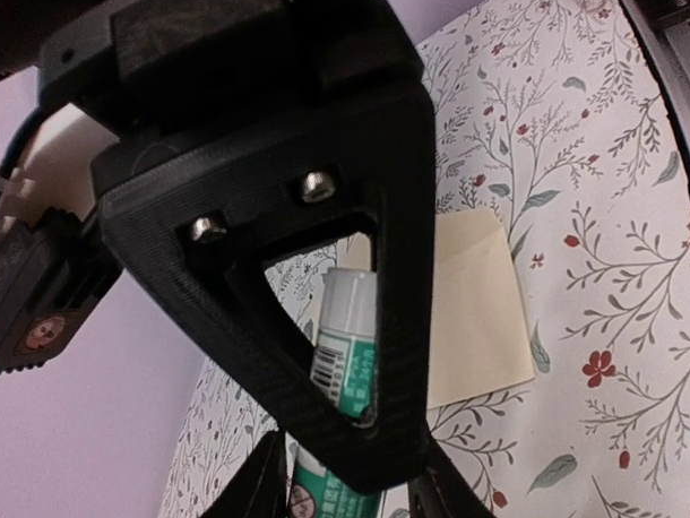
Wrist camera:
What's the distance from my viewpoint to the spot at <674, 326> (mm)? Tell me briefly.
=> Around 135 millimetres.
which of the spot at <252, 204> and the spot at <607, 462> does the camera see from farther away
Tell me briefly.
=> The spot at <607, 462> is farther.
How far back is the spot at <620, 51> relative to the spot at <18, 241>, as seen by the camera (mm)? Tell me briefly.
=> by 136 millimetres
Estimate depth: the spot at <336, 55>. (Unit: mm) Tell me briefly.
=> Looks like 60 millimetres.
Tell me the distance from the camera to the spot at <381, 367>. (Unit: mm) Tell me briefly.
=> 74 millimetres.
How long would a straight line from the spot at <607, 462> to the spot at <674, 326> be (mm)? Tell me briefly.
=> It's about 71 millimetres.
